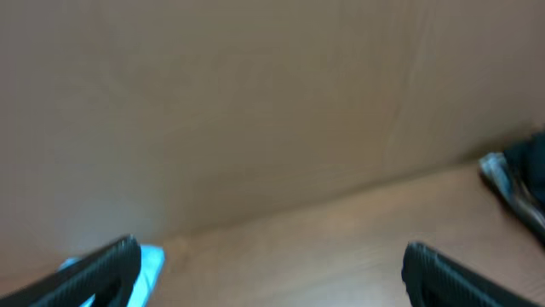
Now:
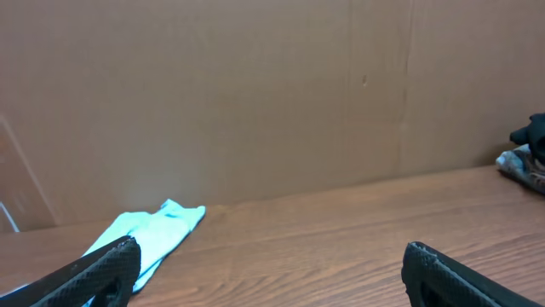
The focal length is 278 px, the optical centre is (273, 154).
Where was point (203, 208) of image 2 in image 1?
[161, 253]
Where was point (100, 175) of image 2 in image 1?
[20, 237]
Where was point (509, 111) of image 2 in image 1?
[508, 108]
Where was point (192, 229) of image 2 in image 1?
[153, 288]
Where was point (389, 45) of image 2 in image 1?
[389, 55]
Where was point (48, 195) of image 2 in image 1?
out of view
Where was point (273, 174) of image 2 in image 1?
[239, 204]
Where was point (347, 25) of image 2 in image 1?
[334, 36]
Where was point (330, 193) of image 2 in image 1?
[304, 214]
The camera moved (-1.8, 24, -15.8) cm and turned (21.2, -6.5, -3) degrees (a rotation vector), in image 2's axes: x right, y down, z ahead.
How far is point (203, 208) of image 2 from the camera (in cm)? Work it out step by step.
Same point in image 1: (161, 253)
Lens distortion: small
Corrected for the turn = (161, 253) rotated by (-21.2, 6.5, 3) degrees = (167, 378)
Parallax in y = 378 - 208 = 170 px
Pixels from centre = 378 - 154 = 224 px
Depth = (focal length * move down - pixels from centre * move ahead) / parallax = (278 * 24 - 224 * (-15.8)) / 170 = (6672 - (-3539.2)) / 170 = 10211.2 / 170 = 60.1 cm
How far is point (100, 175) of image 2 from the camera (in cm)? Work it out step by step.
Same point in image 1: (20, 237)
Lens distortion: small
Corrected for the turn = (20, 237) rotated by (-21.2, 6.5, 3) degrees = (26, 338)
Parallax in y = 338 - 175 = 163 px
Pixels from centre = 338 - 154 = 184 px
Depth = (focal length * move down - pixels from centre * move ahead) / parallax = (278 * 24 - 184 * (-15.8)) / 163 = (6672 - (-2907.2)) / 163 = 9579.2 / 163 = 58.8 cm
